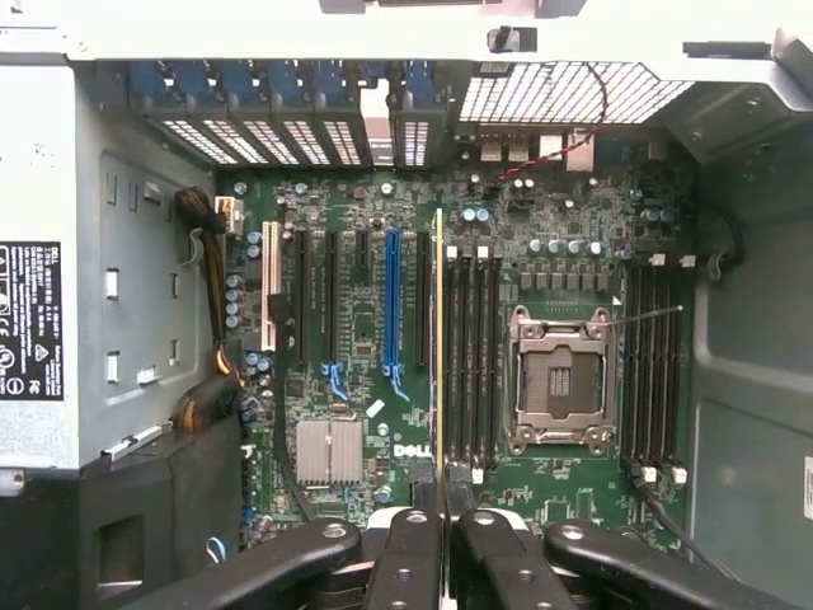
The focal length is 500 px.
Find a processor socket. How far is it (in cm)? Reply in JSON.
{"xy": [560, 362], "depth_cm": 34.0}
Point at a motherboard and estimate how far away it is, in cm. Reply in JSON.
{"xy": [551, 298], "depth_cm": 34.2}
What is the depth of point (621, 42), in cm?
19.0
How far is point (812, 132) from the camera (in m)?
0.224
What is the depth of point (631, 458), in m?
0.339
